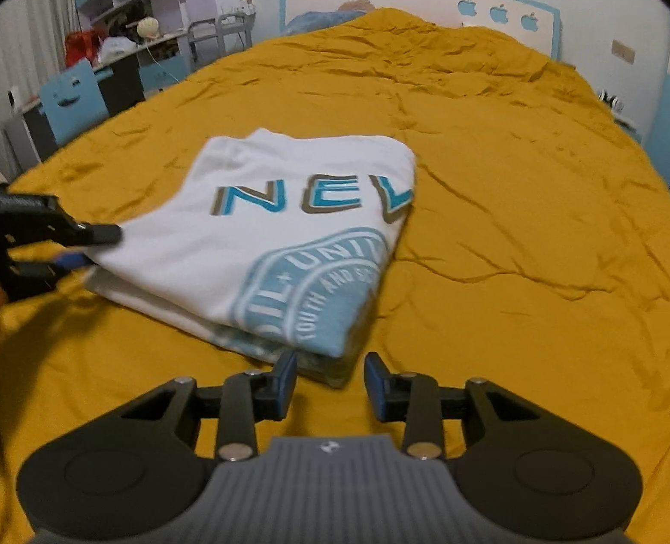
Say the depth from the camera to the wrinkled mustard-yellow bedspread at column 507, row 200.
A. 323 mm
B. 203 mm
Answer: A
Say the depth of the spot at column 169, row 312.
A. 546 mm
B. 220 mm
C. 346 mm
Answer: B
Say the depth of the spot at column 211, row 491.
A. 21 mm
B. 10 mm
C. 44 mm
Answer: C
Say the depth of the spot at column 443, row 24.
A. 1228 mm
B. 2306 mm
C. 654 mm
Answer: A
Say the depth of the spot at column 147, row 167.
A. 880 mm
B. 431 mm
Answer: B
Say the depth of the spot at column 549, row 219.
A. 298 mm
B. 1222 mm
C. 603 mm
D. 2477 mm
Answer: A
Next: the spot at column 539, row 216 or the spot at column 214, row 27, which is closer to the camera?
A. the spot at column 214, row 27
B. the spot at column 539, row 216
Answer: B
